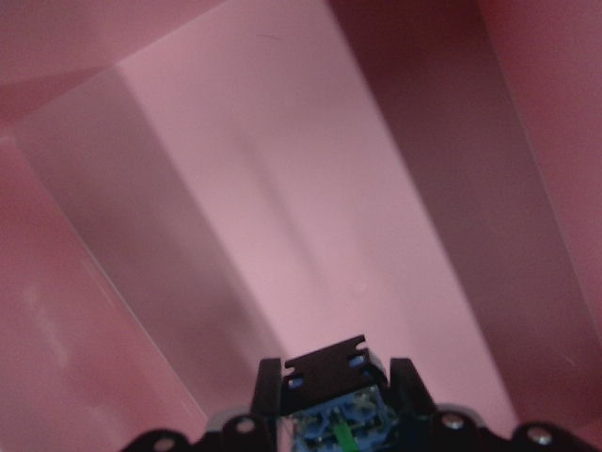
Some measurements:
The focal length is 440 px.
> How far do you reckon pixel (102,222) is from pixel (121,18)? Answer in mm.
98 mm.
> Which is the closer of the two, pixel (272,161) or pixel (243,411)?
Pixel (243,411).
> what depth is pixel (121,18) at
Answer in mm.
156 mm.
